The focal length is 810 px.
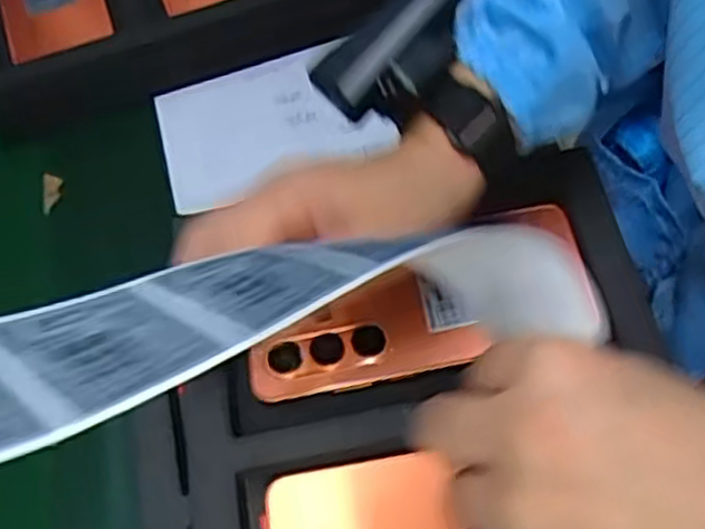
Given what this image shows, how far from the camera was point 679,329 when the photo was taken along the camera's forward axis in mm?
397

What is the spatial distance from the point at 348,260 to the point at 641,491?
0.096 metres

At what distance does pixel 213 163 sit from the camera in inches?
25.55

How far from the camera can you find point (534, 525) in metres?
0.212

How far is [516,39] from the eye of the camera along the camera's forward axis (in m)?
0.330

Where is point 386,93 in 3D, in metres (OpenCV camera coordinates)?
(0.015, -0.073, 0.344)

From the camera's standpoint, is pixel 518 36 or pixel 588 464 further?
pixel 518 36

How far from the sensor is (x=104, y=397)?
0.505 ft

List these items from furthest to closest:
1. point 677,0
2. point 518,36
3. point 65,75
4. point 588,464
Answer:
point 65,75, point 518,36, point 677,0, point 588,464

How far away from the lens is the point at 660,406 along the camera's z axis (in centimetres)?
21.0

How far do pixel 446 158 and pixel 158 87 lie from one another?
389 mm

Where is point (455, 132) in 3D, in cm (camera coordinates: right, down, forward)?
(4.3, -5.5, 33.5)

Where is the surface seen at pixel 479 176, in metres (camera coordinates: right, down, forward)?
(0.054, -0.038, 0.339)

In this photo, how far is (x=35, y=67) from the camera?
618 mm

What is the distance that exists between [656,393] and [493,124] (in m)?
0.158

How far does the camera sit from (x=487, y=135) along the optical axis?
33.8cm

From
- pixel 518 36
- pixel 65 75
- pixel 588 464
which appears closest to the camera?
pixel 588 464

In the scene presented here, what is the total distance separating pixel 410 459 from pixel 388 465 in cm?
1.0

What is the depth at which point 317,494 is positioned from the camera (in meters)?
0.360

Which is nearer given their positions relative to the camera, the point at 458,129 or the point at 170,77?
the point at 458,129

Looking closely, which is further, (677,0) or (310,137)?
(310,137)

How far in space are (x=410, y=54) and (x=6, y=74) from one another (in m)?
0.396
